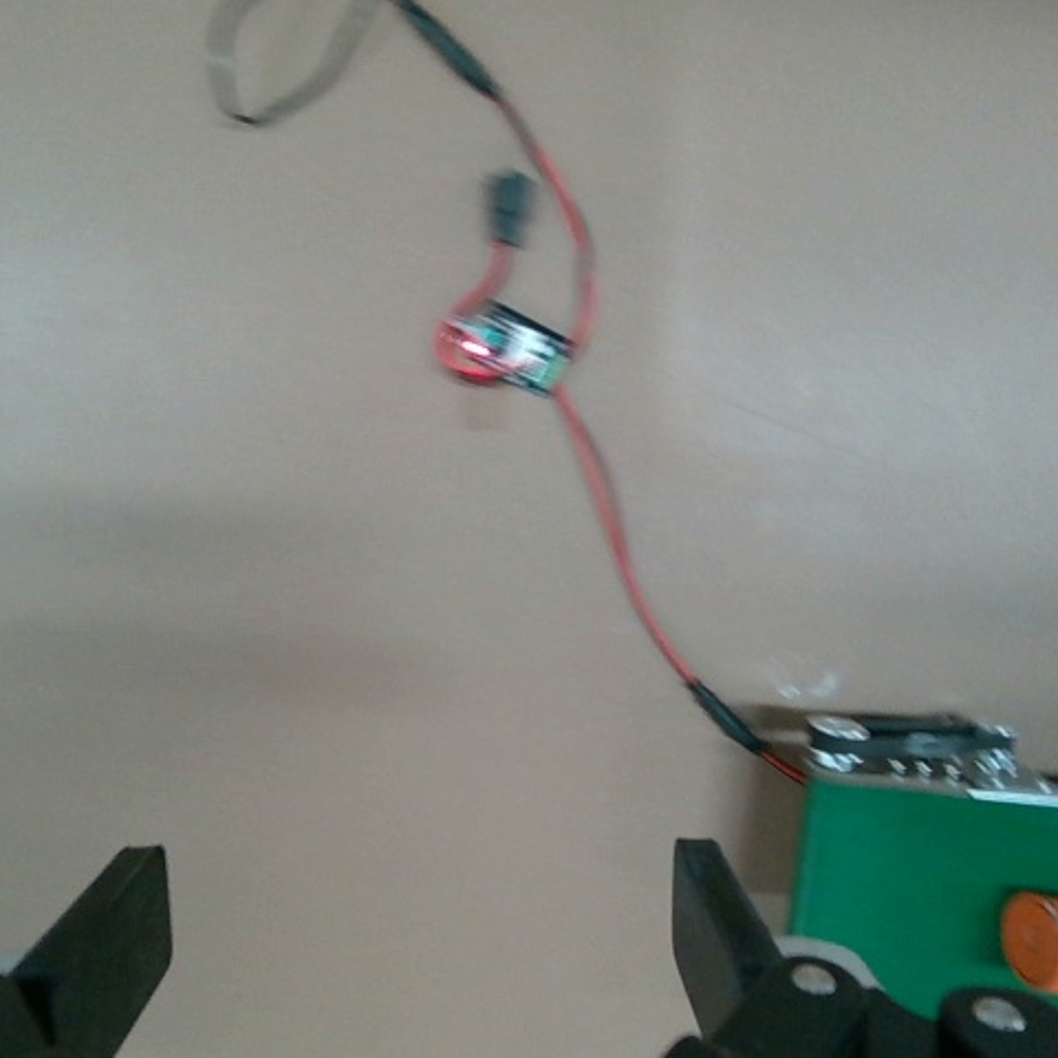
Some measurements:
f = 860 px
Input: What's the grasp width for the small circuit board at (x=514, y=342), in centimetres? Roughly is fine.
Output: Something like 3 cm.
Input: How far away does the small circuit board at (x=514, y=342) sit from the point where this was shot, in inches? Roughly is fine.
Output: Looks like 19 in.
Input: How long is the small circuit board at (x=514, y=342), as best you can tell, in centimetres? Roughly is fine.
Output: It comes to about 6 cm.
